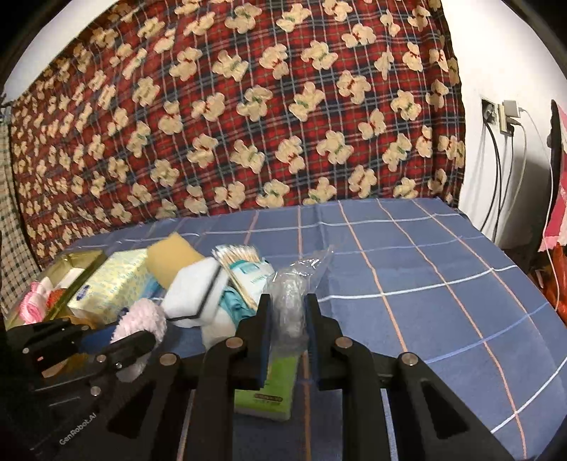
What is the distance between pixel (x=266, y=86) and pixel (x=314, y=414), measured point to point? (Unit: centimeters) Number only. 48.7
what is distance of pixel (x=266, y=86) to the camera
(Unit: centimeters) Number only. 34.3
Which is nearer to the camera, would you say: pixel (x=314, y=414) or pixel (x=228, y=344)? pixel (x=228, y=344)
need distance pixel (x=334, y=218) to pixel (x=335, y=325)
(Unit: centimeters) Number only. 32.2
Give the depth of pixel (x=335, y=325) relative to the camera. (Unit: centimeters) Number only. 9.1
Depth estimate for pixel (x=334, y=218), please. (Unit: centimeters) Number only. 39.5
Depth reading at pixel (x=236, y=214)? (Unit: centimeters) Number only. 46.7
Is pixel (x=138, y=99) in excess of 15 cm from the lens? yes
